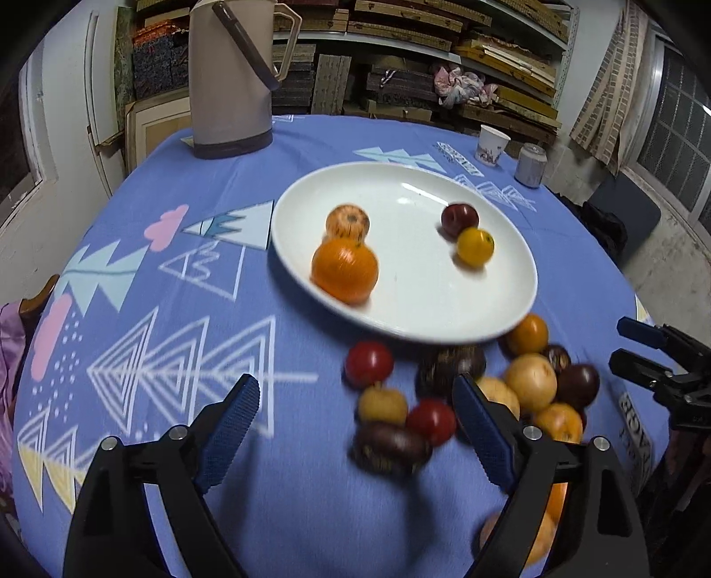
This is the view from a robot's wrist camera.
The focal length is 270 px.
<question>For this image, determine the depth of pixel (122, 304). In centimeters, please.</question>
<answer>Roughly 18.1cm.</answer>
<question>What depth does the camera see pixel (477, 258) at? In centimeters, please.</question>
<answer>Roughly 23.6cm.</answer>
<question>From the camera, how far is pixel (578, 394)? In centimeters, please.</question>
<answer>Roughly 13.6cm.</answer>
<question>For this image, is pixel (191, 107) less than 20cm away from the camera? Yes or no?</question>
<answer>No.</answer>
